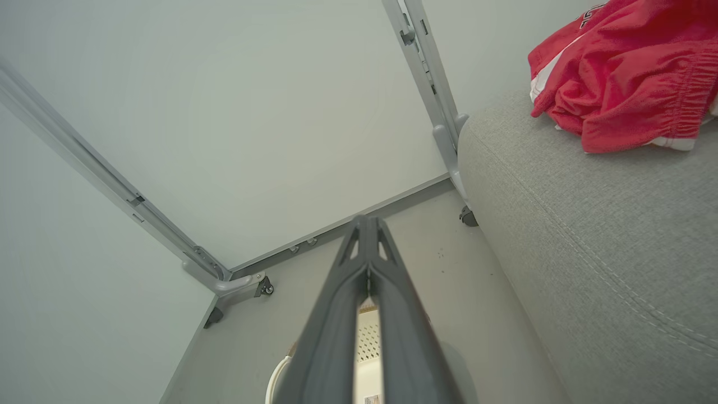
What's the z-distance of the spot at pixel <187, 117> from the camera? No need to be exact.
795mm.
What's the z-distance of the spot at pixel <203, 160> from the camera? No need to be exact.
867mm.
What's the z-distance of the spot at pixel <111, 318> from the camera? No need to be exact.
694mm.
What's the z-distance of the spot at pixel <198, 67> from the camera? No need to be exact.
723mm.
